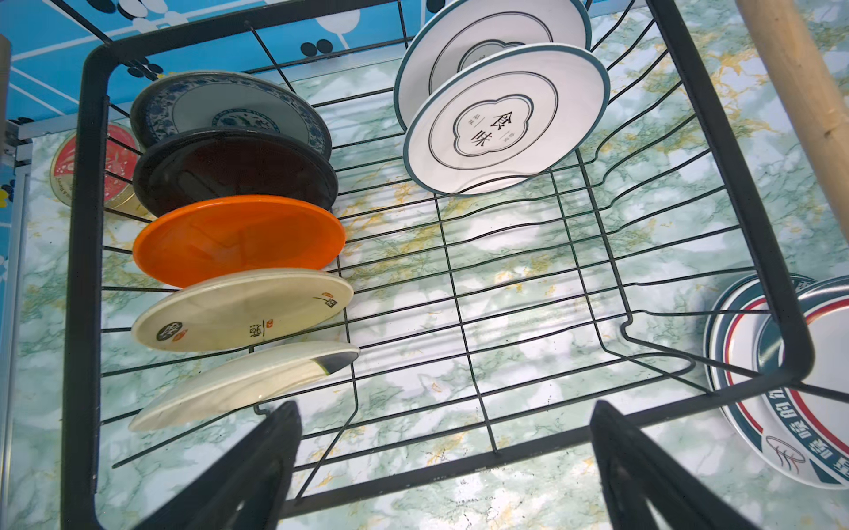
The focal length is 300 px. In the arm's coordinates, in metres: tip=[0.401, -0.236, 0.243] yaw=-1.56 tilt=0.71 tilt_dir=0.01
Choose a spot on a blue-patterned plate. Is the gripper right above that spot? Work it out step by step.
Blue-patterned plate: pixel (193, 100)
Going straight down, the gripper lands at: (439, 352)
Gap right in the image ≈ -0.201 m
Gap up in the image ≈ 0.194 m
Image right, in the arm's axes = (cos(yaw), sin(yaw)) = (cos(-1.56), sin(-1.56)) = (0.011, -1.000)
Image up, in the arm's axes = (-sin(yaw), cos(yaw)) = (1.000, 0.011)
Move = gap right × image right + gap up × image up = -0.201 × (0.011, -1.000) + 0.194 × (1.000, 0.011) = (0.192, 0.203) m
Target = tip + move = (0.401, -0.236) + (0.192, 0.203) = (0.593, -0.033) m
Length of the move = √(0.192² + 0.203²) = 0.279 m
Lined up (within 0.02 m)? 0.279 ≥ 0.02, so no
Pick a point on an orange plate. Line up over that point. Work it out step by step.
Orange plate: pixel (222, 236)
Going straight down, the gripper lands at: (439, 352)
Gap right in the image ≈ -0.177 m
Gap up in the image ≈ 0.094 m
Image right, in the arm's axes = (cos(yaw), sin(yaw)) = (cos(-1.56), sin(-1.56)) = (0.011, -1.000)
Image up, in the arm's axes = (-sin(yaw), cos(yaw)) = (1.000, 0.011)
Move = gap right × image right + gap up × image up = -0.177 × (0.011, -1.000) + 0.094 × (1.000, 0.011) = (0.092, 0.178) m
Target = tip + move = (0.401, -0.236) + (0.092, 0.178) = (0.493, -0.058) m
Length of the move = √(0.092² + 0.178²) = 0.200 m
Lined up already (within 0.02 m)? 0.200 ≥ 0.02, so no
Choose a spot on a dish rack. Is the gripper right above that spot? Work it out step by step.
Dish rack: pixel (599, 195)
Going straight down, the gripper lands at: (439, 352)
Gap right in the image ≈ 0.188 m
Gap up in the image ≈ 0.163 m
Image right, in the arm's axes = (cos(yaw), sin(yaw)) = (cos(-1.56), sin(-1.56)) = (0.011, -1.000)
Image up, in the arm's axes = (-sin(yaw), cos(yaw)) = (1.000, 0.011)
Move = gap right × image right + gap up × image up = 0.188 × (0.011, -1.000) + 0.163 × (1.000, 0.011) = (0.165, -0.186) m
Target = tip + move = (0.401, -0.236) + (0.165, -0.186) = (0.566, -0.422) m
Length of the move = √(0.165² + (-0.186)²) = 0.249 m
Lined up (within 0.02 m)? 0.249 ≥ 0.02, so no
